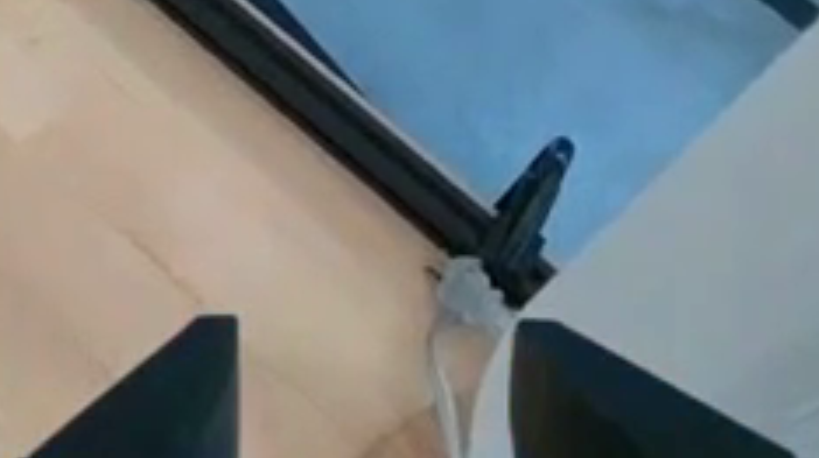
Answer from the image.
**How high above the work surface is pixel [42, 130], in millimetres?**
0 mm.

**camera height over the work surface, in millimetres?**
466 mm.

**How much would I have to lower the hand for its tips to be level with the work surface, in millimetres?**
365 mm.

